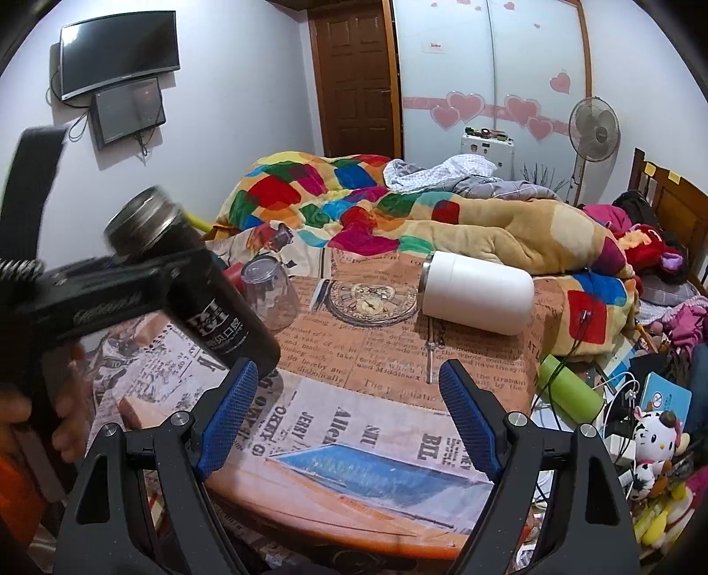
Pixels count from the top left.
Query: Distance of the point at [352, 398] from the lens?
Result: approx. 28.2 centimeters
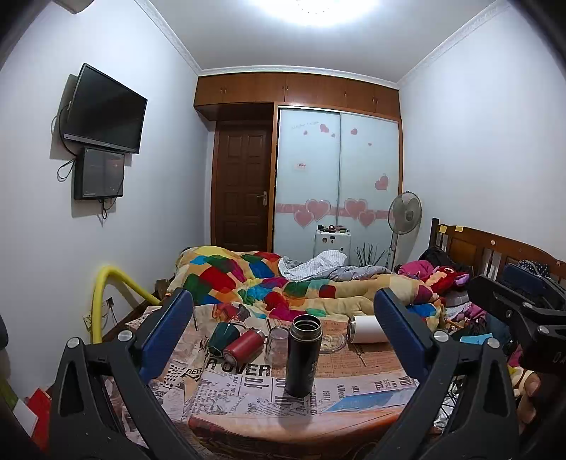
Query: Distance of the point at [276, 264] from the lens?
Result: approx. 134.6 centimeters
